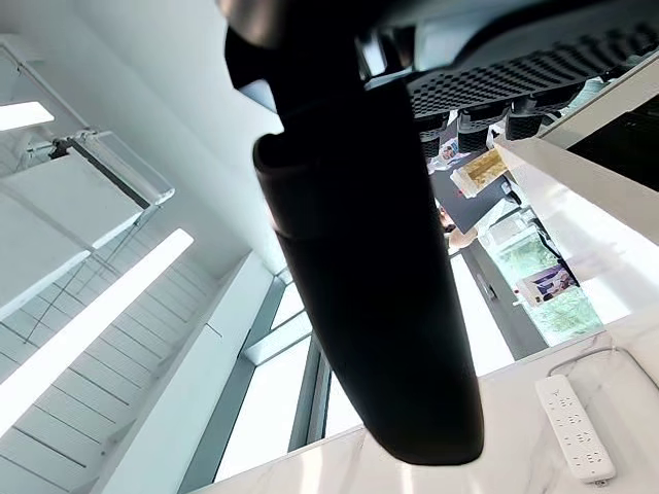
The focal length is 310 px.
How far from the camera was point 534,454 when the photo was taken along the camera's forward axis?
1.952 feet

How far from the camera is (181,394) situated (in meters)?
2.117

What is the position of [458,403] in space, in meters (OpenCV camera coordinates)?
(0.023, 0.029, 0.058)

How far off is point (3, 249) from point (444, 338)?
2.416 m

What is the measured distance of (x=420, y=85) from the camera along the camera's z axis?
0.062 metres

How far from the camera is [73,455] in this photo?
1.899m

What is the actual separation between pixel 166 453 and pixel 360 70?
8.291 ft

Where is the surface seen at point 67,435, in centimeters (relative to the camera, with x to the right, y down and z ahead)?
(-168.2, 115.8, 190.8)

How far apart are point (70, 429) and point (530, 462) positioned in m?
2.556

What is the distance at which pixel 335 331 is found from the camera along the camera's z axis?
5.4cm

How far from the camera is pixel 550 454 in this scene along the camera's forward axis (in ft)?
1.852

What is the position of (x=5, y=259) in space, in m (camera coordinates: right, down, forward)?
(-1.779, 0.050, 1.639)

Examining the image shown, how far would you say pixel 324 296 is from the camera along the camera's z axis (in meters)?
0.052

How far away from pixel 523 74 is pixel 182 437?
2572 millimetres

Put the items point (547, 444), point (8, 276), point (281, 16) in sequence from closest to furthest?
point (281, 16) → point (547, 444) → point (8, 276)

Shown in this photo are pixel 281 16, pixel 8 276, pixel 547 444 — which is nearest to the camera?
pixel 281 16

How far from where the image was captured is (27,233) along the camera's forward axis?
174.8 cm

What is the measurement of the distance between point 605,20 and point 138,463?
2.489m

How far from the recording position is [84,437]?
1968 mm

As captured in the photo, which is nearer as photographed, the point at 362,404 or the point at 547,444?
the point at 362,404

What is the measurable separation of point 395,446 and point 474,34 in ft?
0.239

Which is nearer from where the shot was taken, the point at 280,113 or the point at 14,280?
the point at 280,113
